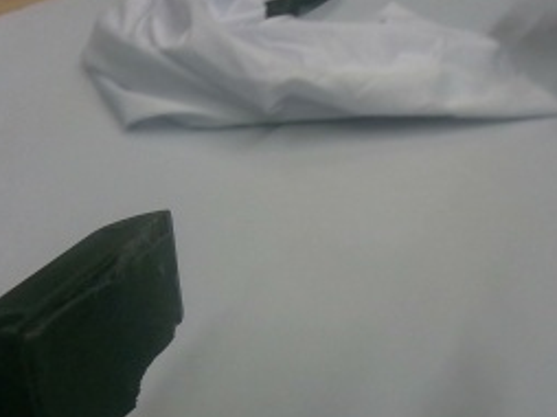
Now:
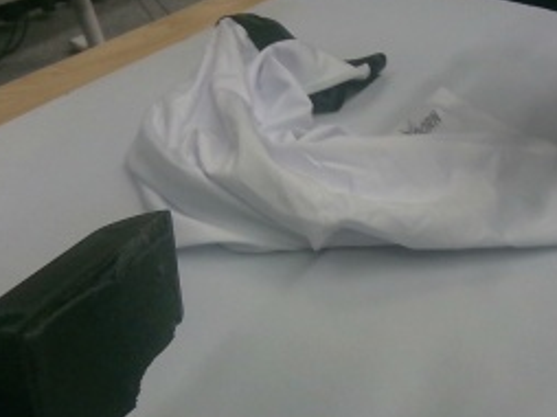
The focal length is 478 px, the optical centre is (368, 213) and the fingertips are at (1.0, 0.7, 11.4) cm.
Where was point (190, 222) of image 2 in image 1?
[142, 98]
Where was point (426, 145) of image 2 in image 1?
[373, 29]
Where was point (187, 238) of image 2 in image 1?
[141, 112]
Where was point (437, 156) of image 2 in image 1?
[383, 39]
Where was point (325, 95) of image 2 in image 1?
[279, 4]
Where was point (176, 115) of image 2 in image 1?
[131, 11]
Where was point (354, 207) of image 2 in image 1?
[302, 69]
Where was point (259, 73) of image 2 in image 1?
out of view
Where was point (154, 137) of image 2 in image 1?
[109, 28]
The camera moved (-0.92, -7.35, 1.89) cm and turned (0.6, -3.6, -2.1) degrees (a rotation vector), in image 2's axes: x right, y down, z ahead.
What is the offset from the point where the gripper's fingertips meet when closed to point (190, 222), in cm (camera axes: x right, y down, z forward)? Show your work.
Same point in image 1: (142, 98)
Lens distortion: small
Corrected for the turn = (142, 98) rotated by (-0.6, 3.6, 2.1) degrees = (182, 99)
Disparity in y = 99 - 222 = -123 px
Pixels from centre = 99 - 213 = -114 px
Depth = (focal length · move down - pixels from centre · move ahead) / disparity = (478 · (-7.35) - (-114) · 1.89) / (-123) = (-3513.3 - (-215.46)) / (-123) = -3297.84 / (-123) = 26.8 cm
Right of the camera = (x - centre x) · depth / focal length = (190 - 368) · 26.8 / 478 = -10.0 cm
Down from the camera = (y - centre y) · depth / focal length = (222 - 213) · 26.8 / 478 = 0.5 cm
Offset = (right, down, depth) - fingertips = (-10.0, 0.5, 26.8) - (1.0, 0.7, 11.4) = (-11.0, -0.2, 15.4) cm
Would closing now pinch that exact spot? no
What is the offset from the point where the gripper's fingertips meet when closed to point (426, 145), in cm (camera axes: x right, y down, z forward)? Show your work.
Same point in image 1: (373, 29)
Lens distortion: small
Corrected for the turn = (373, 29) rotated by (-0.6, 3.6, 2.1) degrees = (410, 35)
Disparity in y = 35 - 145 = -110 px
Pixels from centre = 35 - 213 = -178 px
Depth = (focal length · move down - pixels from centre · move ahead) / disparity = (478 · (-7.35) - (-178) · 1.89) / (-110) = (-3513.3 - (-336.42)) / (-110) = -3176.88 / (-110) = 28.9 cm
Right of the camera = (x - centre x) · depth / focal length = (426 - 368) · 28.9 / 478 = 3.5 cm
Down from the camera = (y - centre y) · depth / focal length = (145 - 213) · 28.9 / 478 = -4.1 cm
Offset = (right, down, depth) - fingertips = (3.5, -4.1, 28.9) - (1.0, 0.7, 11.4) = (2.5, -4.8, 17.5) cm
Would closing now pinch that exact spot? no
